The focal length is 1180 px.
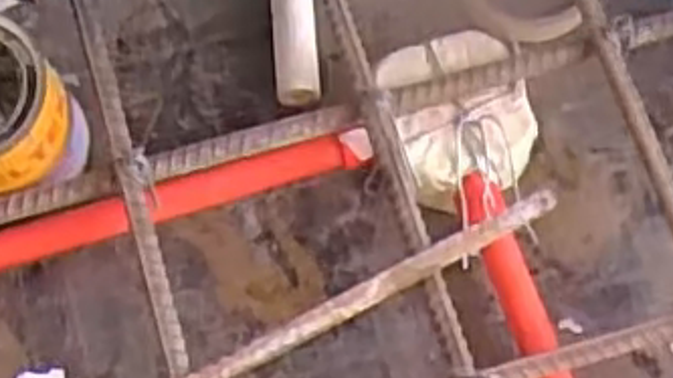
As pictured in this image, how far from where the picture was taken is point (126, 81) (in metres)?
0.725

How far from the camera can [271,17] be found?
0.720 meters

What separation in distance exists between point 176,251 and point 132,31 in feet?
0.482

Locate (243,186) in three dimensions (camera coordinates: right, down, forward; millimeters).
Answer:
(-51, -1, 655)

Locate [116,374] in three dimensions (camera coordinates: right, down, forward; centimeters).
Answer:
(-12.3, 10.4, 66.4)

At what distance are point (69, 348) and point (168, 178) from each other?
0.115m

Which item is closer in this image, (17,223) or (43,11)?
(17,223)

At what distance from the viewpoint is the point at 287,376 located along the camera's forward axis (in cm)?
65.6

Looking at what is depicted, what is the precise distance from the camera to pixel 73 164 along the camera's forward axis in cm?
69.0

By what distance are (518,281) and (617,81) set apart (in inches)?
4.78

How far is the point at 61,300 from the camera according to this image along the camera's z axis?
67.7 centimetres

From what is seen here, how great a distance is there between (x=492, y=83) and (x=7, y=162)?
0.877 feet

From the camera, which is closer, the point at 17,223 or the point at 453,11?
the point at 17,223

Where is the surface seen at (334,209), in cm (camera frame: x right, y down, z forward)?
(-0.1, 1.2, 69.2)

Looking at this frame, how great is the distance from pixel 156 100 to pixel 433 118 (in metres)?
0.176

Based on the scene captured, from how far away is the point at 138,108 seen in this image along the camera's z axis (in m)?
0.719

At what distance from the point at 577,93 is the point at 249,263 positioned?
8.74 inches

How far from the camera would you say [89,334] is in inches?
26.40

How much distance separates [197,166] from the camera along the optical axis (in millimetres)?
648

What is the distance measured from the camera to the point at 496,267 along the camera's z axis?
649 millimetres

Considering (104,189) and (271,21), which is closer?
(104,189)
